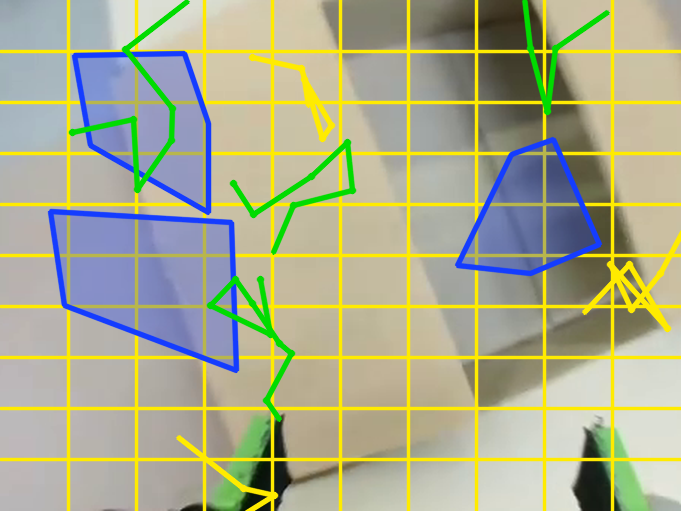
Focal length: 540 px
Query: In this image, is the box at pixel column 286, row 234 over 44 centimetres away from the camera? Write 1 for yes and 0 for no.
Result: 0
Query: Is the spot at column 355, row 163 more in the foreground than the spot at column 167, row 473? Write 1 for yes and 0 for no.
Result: 1
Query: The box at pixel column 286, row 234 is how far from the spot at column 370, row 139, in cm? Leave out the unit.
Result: 6.0
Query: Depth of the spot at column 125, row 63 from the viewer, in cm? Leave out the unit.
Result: 28.9
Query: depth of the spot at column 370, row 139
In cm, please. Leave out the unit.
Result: 25.1
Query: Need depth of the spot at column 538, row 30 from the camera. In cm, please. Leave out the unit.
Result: 40.4
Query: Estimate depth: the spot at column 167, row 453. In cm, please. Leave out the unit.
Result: 36.9
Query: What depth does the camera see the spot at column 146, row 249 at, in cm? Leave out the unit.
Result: 37.9
